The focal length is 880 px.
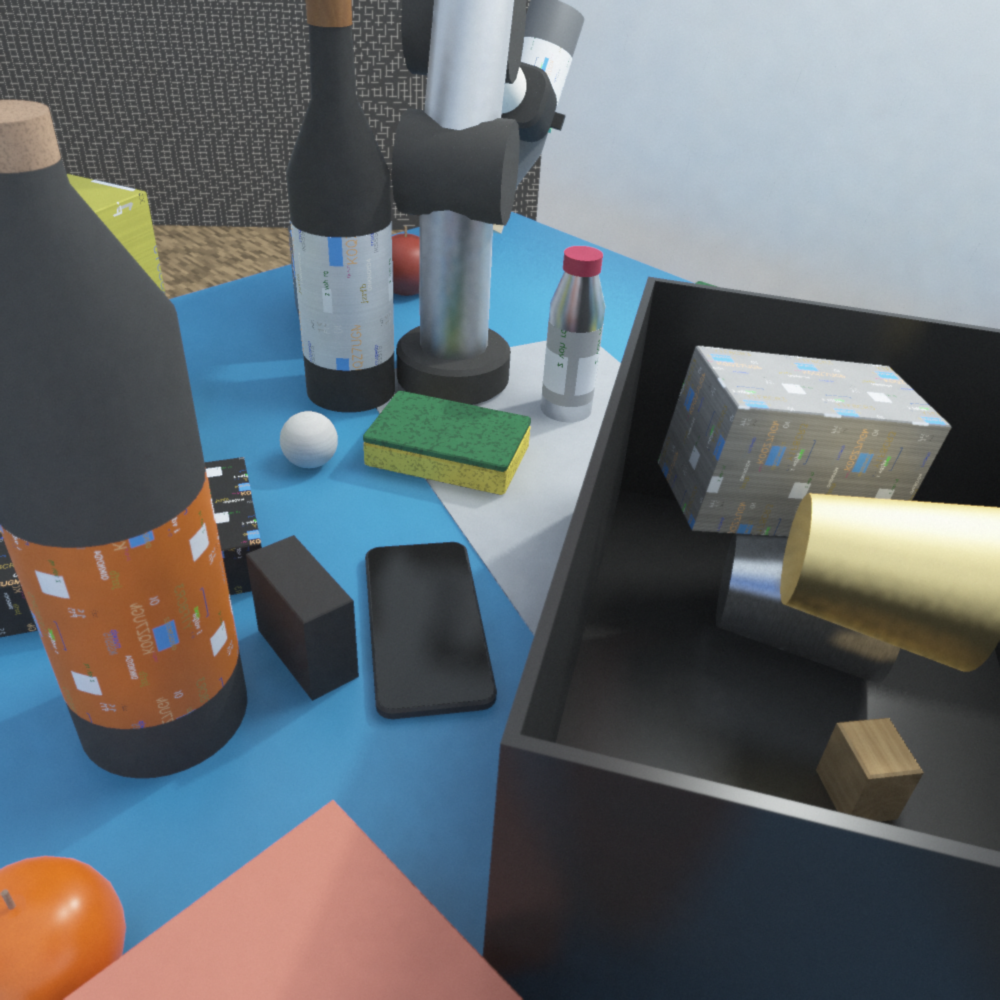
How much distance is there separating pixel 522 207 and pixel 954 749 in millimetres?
2974

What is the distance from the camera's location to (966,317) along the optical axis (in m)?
0.897

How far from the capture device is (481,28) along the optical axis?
625 mm

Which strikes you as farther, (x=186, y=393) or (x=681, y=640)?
(x=681, y=640)

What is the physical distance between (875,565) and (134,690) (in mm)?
350

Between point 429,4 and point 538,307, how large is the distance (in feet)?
1.078

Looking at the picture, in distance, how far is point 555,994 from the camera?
0.356 metres

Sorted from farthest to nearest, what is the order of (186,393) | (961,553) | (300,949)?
(961,553) > (186,393) > (300,949)

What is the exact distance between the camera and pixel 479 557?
600 millimetres

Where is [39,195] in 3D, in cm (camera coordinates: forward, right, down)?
(30.3, -15.9, -10.5)

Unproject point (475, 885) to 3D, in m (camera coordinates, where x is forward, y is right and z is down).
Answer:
(0.414, -0.012, 0.181)

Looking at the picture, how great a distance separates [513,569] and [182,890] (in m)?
0.276

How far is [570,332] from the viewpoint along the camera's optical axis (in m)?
0.691

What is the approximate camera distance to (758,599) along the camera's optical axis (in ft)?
1.619

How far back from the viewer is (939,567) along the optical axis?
0.402 meters

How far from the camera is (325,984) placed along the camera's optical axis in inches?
12.84

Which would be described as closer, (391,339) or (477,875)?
(477,875)

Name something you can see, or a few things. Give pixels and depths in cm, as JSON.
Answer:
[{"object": "box", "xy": [791, 438], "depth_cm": 45.6}, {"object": "block", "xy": [869, 770], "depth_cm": 42.1}]
